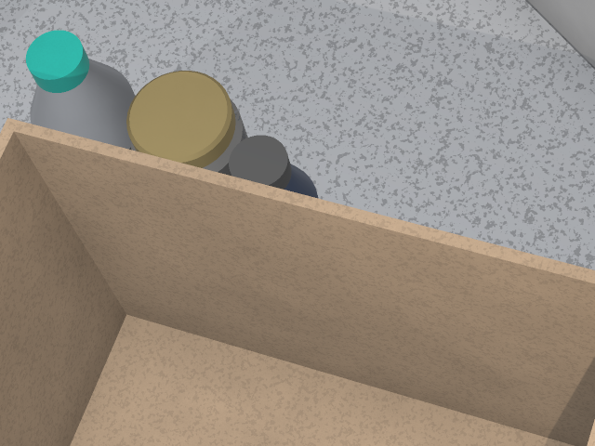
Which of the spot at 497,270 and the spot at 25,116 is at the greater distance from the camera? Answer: spot at 25,116
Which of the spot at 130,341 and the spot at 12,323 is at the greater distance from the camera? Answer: spot at 130,341
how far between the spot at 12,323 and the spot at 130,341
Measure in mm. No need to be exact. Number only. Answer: 142
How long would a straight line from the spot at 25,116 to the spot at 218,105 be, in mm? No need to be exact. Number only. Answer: 227
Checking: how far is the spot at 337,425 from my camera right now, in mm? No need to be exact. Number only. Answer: 842
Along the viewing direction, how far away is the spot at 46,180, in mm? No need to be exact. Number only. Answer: 741
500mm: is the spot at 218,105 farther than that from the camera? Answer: yes
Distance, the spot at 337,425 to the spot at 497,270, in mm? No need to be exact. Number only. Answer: 225
